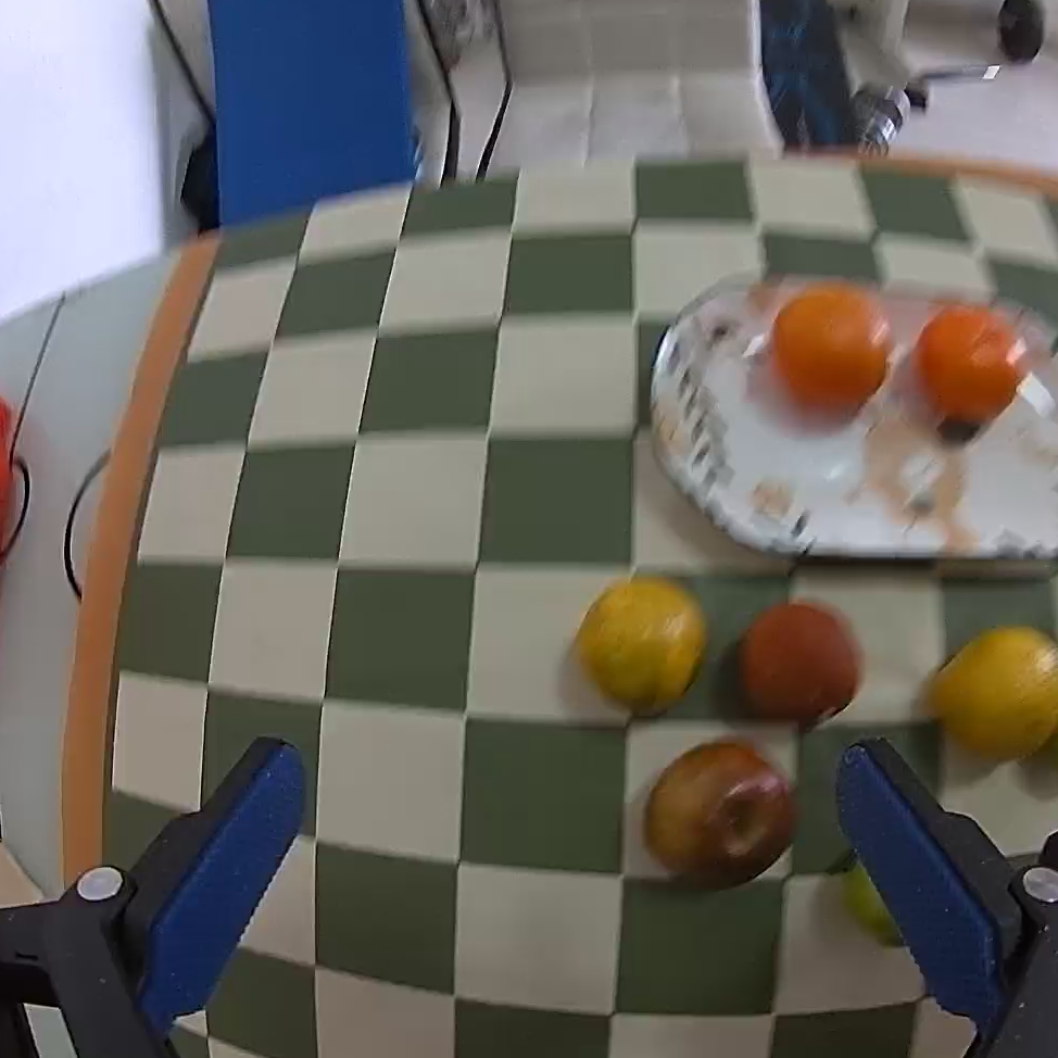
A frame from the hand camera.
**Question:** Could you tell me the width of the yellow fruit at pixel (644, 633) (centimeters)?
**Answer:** It measures about 5.3 centimeters.

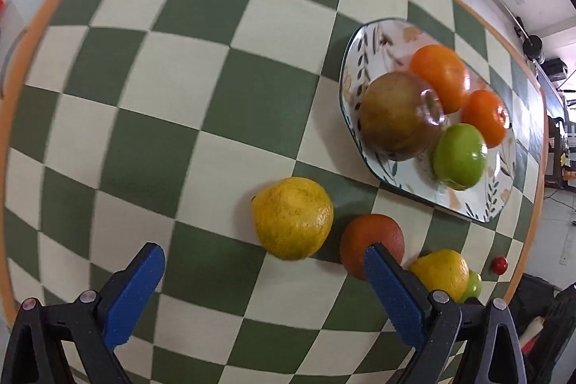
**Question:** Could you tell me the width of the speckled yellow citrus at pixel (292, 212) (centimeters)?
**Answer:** It measures about 5.3 centimeters.

